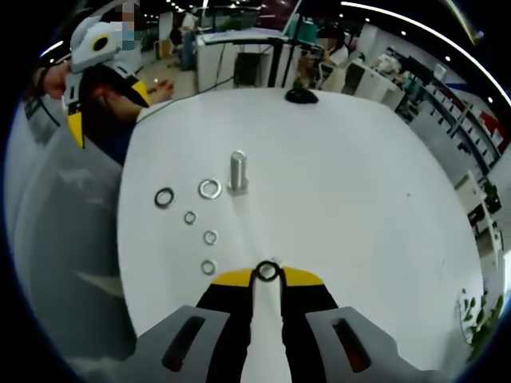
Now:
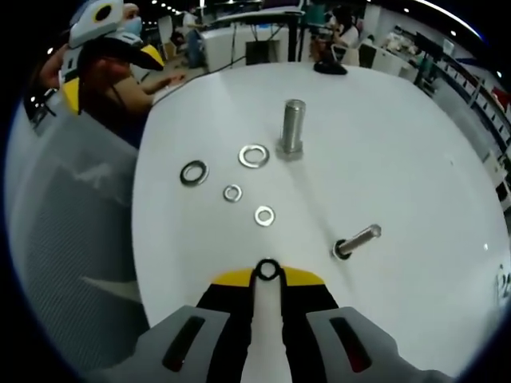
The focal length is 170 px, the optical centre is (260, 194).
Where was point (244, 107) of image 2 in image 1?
[211, 139]
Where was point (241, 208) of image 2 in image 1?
[196, 230]
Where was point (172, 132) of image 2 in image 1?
[151, 157]
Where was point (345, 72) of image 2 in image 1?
[316, 100]
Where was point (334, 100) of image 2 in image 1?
[294, 134]
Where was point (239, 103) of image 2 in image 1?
[208, 134]
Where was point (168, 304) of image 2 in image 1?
[142, 294]
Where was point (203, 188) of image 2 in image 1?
[170, 211]
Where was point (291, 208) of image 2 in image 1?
[231, 233]
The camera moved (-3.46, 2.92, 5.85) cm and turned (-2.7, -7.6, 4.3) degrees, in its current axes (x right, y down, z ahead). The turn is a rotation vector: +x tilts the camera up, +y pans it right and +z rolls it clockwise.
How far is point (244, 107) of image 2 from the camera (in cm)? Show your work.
In image 1: (211, 139)
Lens distortion: too large to triangulate
Estimated depth ≈ 25.1 cm
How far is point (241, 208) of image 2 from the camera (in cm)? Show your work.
In image 1: (196, 230)
Lens distortion: too large to triangulate
Estimated depth ≈ 16.1 cm
